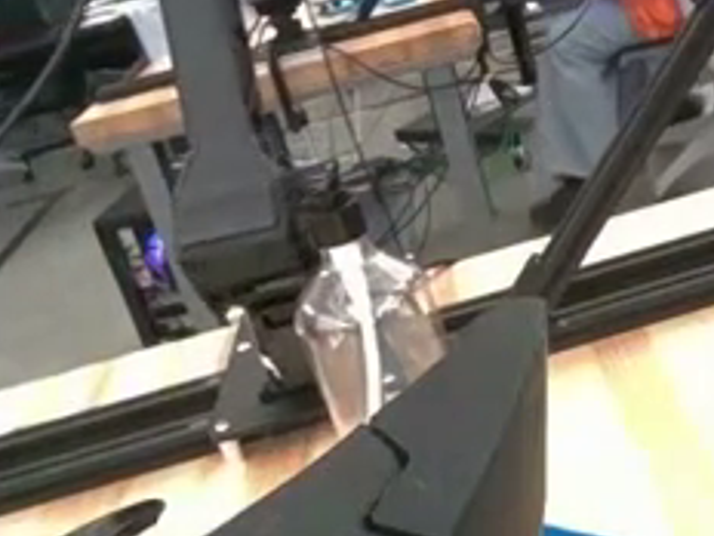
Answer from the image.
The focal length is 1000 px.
**which one is more distant point (401, 352) or point (518, 454)
Answer in a sentence.**
My answer is point (401, 352).

